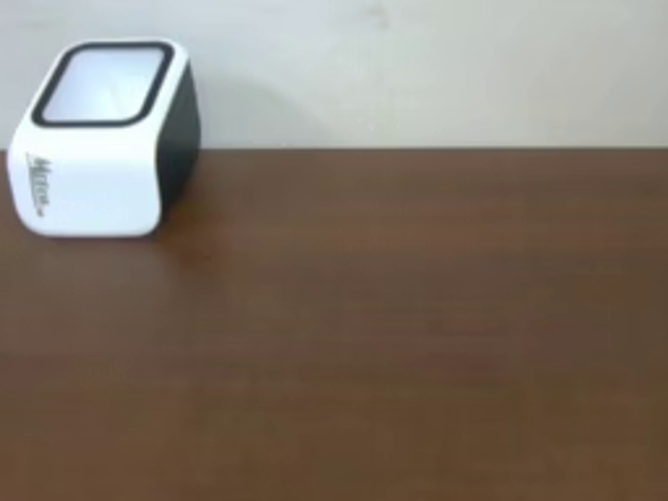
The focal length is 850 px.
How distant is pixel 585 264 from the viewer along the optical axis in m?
0.465

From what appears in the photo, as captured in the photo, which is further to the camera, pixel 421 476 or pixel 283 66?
pixel 283 66

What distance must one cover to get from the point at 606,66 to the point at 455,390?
1.008 feet

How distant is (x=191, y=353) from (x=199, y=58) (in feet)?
0.909

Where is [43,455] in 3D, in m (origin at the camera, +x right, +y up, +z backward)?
(-0.118, -0.086, -0.377)

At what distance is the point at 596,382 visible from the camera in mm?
374

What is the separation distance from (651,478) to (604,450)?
0.023m

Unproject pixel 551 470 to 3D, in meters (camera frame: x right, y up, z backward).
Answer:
(0.088, -0.089, -0.330)

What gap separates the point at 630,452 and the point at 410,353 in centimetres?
11.8

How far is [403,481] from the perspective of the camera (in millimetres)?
336

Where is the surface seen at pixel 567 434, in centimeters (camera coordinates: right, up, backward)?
(9.9, -7.8, -34.7)

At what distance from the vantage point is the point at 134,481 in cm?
35.7

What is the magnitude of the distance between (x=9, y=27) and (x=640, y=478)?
1.772 feet

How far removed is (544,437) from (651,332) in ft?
0.311

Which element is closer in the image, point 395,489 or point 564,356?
point 395,489

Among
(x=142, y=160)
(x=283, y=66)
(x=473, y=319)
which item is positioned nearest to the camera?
(x=473, y=319)

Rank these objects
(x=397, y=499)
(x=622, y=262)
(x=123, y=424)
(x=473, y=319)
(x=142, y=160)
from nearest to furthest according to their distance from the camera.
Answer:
(x=397, y=499) < (x=123, y=424) < (x=473, y=319) < (x=622, y=262) < (x=142, y=160)

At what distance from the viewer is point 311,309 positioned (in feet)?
1.491

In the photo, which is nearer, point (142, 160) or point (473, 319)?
point (473, 319)

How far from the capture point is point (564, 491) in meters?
0.319

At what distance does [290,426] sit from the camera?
0.373m

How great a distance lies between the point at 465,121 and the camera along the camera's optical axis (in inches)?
24.27

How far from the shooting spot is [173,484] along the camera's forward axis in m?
0.352
